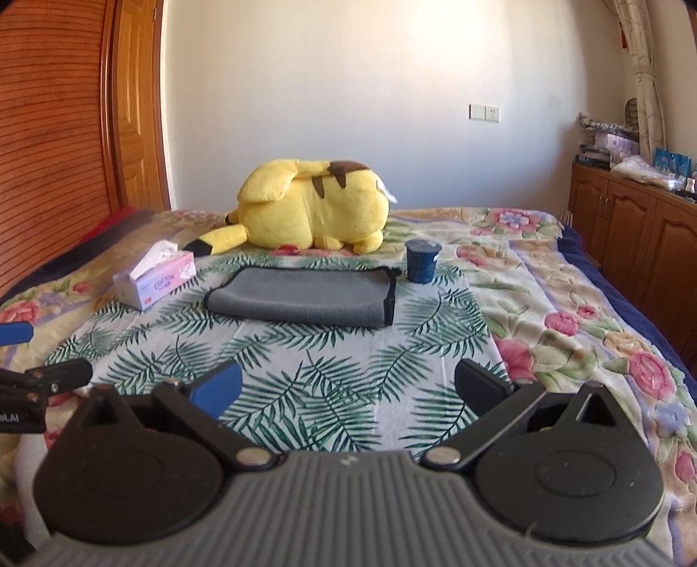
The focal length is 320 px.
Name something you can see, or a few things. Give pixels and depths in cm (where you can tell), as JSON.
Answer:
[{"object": "curtain", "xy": [644, 70]}, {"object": "bed", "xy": [566, 305], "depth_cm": 53.8}]

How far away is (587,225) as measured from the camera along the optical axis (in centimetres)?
137.2

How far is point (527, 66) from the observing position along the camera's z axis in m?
1.27

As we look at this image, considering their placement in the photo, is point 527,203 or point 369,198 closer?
point 369,198

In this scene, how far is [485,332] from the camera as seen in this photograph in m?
0.44

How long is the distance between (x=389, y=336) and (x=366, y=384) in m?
0.10

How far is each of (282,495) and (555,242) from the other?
101.2cm

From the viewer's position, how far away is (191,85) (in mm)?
1542

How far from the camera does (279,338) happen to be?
0.43m

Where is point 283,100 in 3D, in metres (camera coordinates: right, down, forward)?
(-0.376, -1.042, 1.567)

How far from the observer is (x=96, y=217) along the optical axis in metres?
0.80

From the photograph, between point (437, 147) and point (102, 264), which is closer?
point (102, 264)

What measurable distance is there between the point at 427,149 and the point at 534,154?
633 mm

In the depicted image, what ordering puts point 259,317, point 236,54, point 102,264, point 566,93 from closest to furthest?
1. point 259,317
2. point 102,264
3. point 566,93
4. point 236,54

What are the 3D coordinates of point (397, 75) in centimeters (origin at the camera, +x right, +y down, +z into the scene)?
(25.1, -112.0, 143.4)

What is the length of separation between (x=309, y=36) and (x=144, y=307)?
167.3 cm

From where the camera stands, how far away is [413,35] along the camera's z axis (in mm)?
1313

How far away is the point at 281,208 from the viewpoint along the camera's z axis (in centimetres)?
74.8
